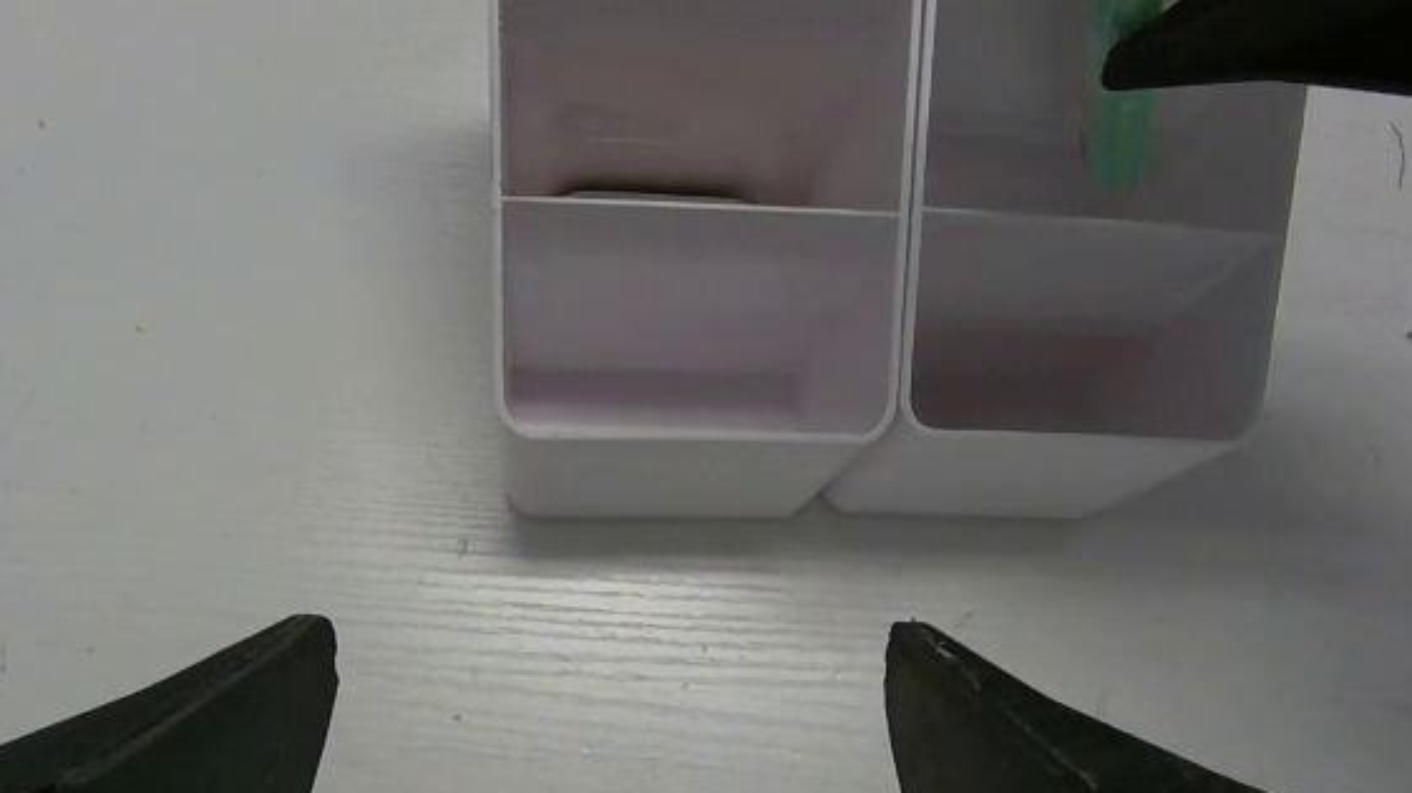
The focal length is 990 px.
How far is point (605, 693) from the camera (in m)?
0.282
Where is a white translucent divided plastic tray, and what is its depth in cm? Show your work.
Location: (814, 255)
Opposite edges: (497, 217), (1287, 217)
Size in the image = 1287 - 497 = 790 px
Actual size ≈ 18.9 cm
Depth = focal length × actual size / size in the image = 990 × 18.9 / 790 = 23.7 cm
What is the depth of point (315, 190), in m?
0.314
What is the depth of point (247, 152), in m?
0.315
